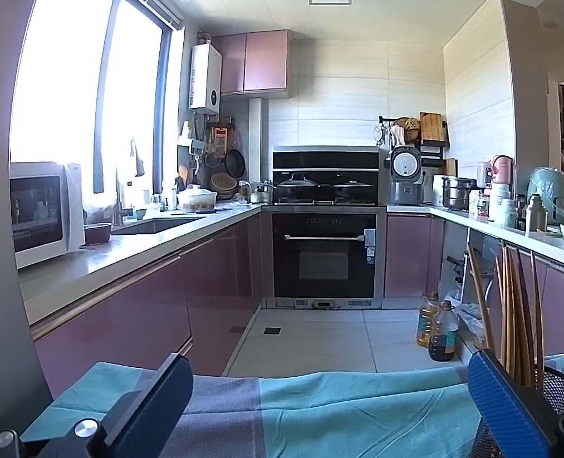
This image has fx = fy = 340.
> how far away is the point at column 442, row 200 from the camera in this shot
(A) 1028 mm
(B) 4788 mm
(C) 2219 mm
(C) 2219 mm
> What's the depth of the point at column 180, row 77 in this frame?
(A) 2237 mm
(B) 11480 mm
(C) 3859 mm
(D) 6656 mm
(A) 2237 mm
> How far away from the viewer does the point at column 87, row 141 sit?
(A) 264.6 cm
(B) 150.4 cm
(B) 150.4 cm
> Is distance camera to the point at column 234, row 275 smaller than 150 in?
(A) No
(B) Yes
(B) Yes
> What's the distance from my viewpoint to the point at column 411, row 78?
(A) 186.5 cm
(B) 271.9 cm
(B) 271.9 cm
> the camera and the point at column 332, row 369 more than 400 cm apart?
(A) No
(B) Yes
(A) No
